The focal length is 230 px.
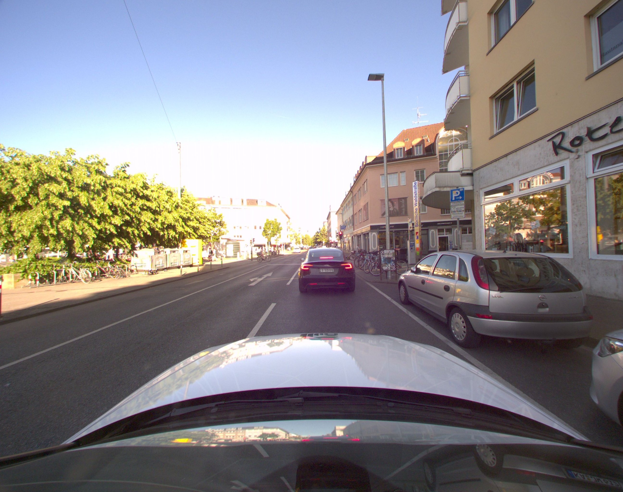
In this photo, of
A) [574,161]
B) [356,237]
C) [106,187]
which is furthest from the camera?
[356,237]

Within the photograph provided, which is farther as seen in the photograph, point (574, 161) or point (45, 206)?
point (45, 206)

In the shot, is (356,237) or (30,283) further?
(356,237)

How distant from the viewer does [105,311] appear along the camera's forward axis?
6.24 meters

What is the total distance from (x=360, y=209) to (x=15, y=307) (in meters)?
32.5

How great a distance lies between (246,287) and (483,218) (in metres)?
9.73

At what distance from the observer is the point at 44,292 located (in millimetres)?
9517

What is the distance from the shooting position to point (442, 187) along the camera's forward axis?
9.89 meters

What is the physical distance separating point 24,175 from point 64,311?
321 inches

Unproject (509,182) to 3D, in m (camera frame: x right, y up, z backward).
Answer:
(6.68, 2.10, -8.03)

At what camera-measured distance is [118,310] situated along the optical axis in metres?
6.29

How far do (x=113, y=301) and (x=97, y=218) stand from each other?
335 inches

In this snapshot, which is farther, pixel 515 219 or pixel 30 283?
pixel 30 283

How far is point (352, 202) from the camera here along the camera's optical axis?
4185 centimetres

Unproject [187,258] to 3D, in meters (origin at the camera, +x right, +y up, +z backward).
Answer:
(-10.61, -1.15, -19.29)

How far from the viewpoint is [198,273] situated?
15.8 m

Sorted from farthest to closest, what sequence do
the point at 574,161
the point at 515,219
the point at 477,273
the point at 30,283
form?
the point at 30,283 > the point at 515,219 > the point at 574,161 > the point at 477,273

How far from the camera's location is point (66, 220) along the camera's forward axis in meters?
11.4

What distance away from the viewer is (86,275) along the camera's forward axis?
11.5 metres

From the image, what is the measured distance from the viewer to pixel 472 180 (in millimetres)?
9973

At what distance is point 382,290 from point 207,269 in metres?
15.0

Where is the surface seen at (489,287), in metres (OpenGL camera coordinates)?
(2.37, -0.58, -3.18)

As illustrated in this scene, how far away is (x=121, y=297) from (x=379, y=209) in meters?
25.4
